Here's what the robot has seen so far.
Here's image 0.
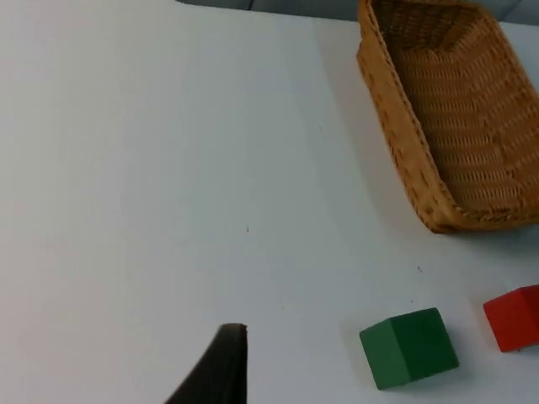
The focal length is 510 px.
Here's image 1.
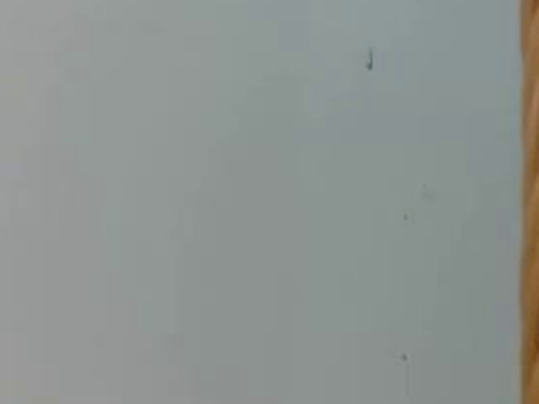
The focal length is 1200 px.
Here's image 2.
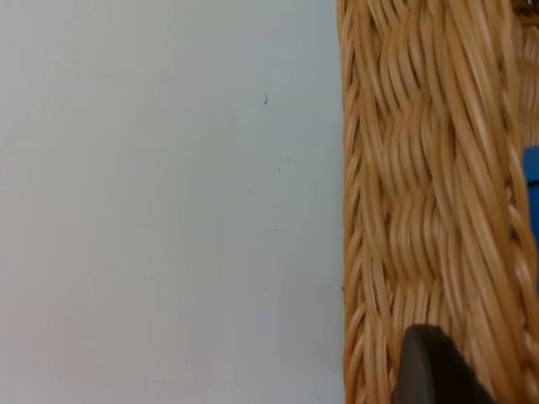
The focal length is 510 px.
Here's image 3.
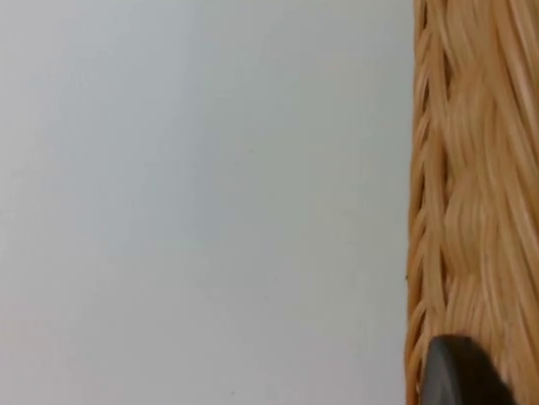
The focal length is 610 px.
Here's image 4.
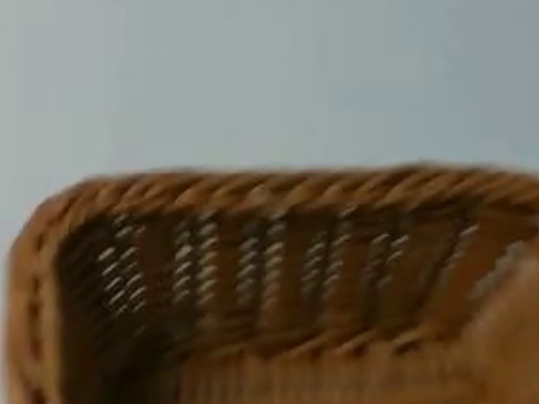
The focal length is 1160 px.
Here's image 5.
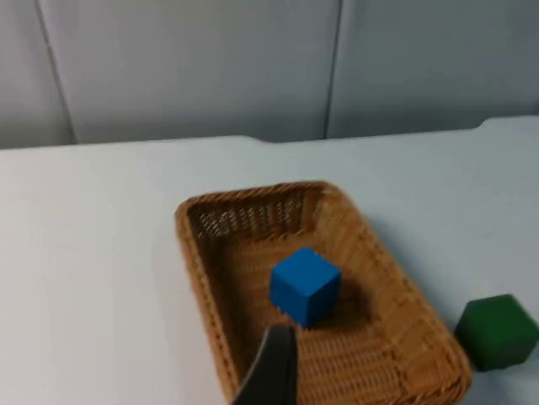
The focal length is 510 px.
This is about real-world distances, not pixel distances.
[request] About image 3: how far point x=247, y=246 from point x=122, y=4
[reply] Just about 8.5 centimetres.
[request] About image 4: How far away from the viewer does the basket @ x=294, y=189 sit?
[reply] 37.6 centimetres or so.
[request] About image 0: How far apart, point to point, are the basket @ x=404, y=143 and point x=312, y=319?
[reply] About 20.2 centimetres.
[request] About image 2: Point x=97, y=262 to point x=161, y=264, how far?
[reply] I'd say 3.2 centimetres.
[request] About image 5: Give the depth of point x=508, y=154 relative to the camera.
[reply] Roughly 81.1 centimetres.
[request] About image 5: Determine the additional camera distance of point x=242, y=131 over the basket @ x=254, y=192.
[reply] Something like 26.5 centimetres.
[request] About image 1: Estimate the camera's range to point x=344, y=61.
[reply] 32.6 centimetres from the camera.
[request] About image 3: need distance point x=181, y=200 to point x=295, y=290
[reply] That's roughly 4.5 centimetres.
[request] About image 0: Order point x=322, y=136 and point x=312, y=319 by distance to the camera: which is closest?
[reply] That's point x=312, y=319.
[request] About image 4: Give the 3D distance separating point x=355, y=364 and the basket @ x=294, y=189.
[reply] It's about 7.7 centimetres.
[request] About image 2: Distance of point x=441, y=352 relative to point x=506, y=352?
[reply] approx 2.5 centimetres
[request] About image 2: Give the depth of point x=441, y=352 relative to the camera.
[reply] It's roughly 9.9 centimetres from the lens.
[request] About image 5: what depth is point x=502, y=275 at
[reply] Maybe 59.8 centimetres.
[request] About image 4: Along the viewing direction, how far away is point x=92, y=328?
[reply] 37.6 centimetres from the camera.
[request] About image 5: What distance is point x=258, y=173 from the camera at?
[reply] Roughly 73.5 centimetres.
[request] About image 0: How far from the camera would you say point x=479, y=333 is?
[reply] About 49.3 centimetres.
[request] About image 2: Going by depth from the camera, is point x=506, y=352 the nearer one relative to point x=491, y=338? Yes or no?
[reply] No
